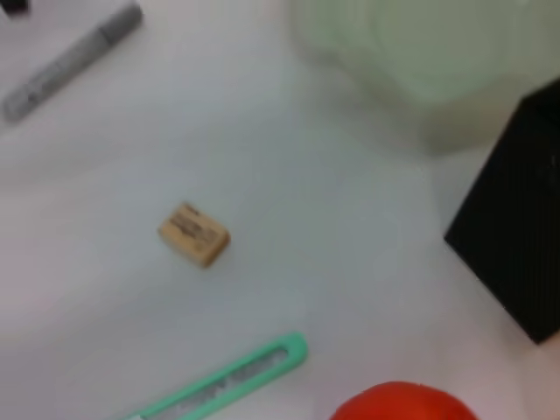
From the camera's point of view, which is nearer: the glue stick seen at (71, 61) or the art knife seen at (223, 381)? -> It looks like the art knife is nearer.
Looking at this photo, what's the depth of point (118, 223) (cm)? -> About 30 cm from the camera.
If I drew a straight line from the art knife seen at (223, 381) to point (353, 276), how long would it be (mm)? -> Close to 86 mm.
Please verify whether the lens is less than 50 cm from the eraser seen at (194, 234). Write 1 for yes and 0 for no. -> 1
